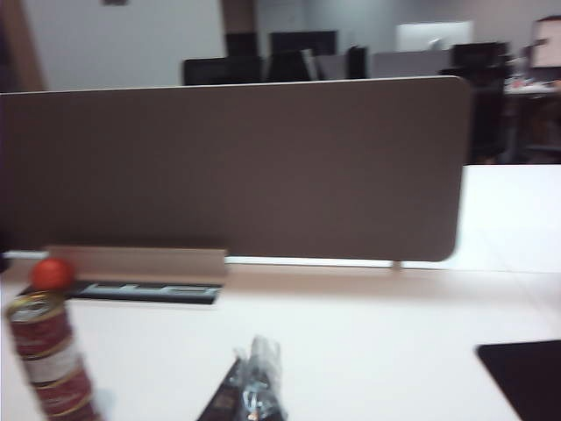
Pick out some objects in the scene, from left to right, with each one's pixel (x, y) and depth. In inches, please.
red tin can: [39, 321], 14.5 in
red ball: [49, 274], 28.7 in
red tin can: [60, 396], 15.5 in
black office chair: [235, 69], 79.3 in
dark desk divider panel: [362, 169], 26.8 in
dark desk divider panel: [415, 63], 108.9 in
white computer monitor: [418, 36], 166.7 in
black computer monitor: [479, 55], 102.2 in
black mouse pad: [529, 374], 19.8 in

